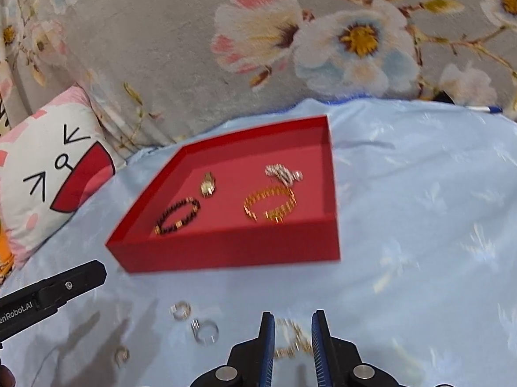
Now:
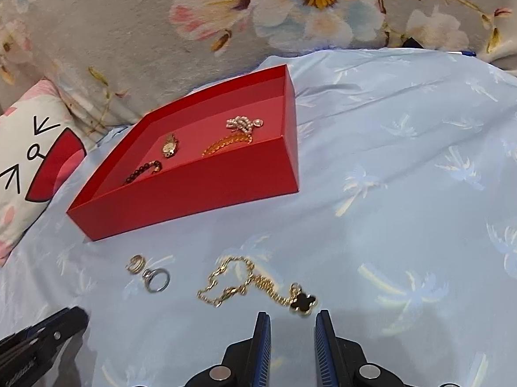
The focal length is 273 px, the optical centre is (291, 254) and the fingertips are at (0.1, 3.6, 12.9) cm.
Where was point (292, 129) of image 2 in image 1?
[332, 191]
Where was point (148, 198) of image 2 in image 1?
[193, 249]
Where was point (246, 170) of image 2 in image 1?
[296, 240]
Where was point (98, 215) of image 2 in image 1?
[139, 253]
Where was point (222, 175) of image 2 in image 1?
[273, 241]
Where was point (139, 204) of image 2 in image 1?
[183, 252]
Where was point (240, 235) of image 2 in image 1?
[286, 299]
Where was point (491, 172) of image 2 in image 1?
[508, 252]
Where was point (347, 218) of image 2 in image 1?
[383, 295]
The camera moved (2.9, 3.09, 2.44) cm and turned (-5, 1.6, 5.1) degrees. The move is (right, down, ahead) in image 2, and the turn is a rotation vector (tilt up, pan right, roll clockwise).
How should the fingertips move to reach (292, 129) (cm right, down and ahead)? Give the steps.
Match in image 1: (332, 191)
Lens distortion: too large to triangulate
Estimated depth ≈ 21.8 cm
Right of the camera ≈ 0.1 cm
Down from the camera ≈ -10.8 cm
From the fingertips = (right, down, depth) - fingertips = (0.1, -10.8, 21.8) - (0.1, 3.6, 12.9) = (0.0, -14.4, 8.9) cm
Between the fingers? no
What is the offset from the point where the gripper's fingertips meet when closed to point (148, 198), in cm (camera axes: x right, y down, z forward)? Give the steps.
Match in image 1: (193, 249)
Lens distortion: too large to triangulate
Estimated depth ≈ 20.6 cm
Right of the camera ≈ -12.2 cm
Down from the camera ≈ -4.7 cm
From the fingertips = (right, down, depth) - fingertips = (-12.2, -4.7, 20.6) - (0.1, 3.6, 12.9) = (-12.3, -8.3, 7.7) cm
Between the fingers? no
